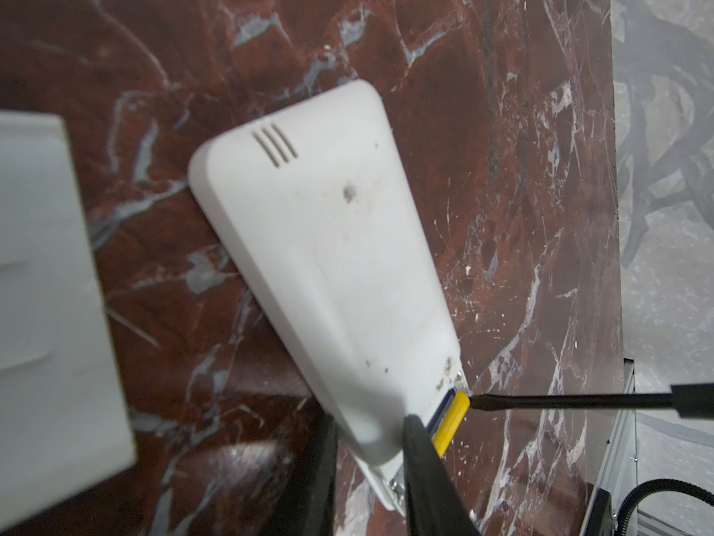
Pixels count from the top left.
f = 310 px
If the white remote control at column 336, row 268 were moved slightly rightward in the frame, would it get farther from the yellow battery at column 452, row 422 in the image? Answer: no
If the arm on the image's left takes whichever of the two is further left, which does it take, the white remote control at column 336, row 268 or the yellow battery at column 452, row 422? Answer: the white remote control
